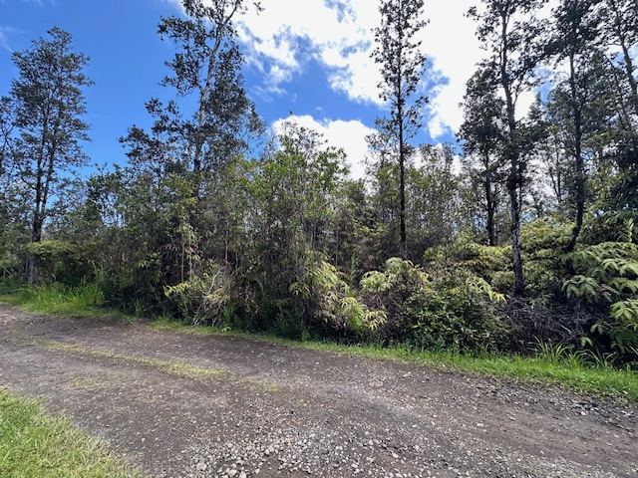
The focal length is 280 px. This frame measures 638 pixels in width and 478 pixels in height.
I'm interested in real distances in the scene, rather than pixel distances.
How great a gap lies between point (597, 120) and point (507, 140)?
1225 millimetres

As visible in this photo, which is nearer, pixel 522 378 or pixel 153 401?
pixel 153 401

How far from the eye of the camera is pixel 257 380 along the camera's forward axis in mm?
3066

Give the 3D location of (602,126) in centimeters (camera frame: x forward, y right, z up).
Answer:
(459, 470, 186)

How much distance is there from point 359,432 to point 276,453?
0.66 meters

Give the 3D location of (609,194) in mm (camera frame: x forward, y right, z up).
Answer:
(4562, 4787, 731)

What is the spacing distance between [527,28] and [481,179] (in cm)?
306

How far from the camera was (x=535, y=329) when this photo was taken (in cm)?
397

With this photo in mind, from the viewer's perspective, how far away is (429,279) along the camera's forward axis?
5.17 meters

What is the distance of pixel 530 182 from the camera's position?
5.71m

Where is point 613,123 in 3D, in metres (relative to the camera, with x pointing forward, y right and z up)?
(4.68, 4.97, 1.94)

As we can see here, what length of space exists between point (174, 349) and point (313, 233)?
2845 millimetres

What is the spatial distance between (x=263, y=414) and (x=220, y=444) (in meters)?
0.45

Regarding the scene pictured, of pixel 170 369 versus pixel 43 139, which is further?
pixel 43 139

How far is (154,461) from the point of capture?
1.84 meters

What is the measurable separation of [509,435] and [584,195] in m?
4.49

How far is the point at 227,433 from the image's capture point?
2.14 m

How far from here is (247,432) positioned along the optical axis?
216 centimetres

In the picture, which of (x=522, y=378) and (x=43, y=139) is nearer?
(x=522, y=378)

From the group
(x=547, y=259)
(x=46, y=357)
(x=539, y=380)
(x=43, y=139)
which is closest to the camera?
(x=539, y=380)

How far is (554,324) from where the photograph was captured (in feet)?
12.9

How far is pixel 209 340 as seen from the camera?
452 cm

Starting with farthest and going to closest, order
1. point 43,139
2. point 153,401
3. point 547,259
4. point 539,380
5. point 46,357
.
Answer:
point 43,139 > point 547,259 > point 46,357 > point 539,380 > point 153,401
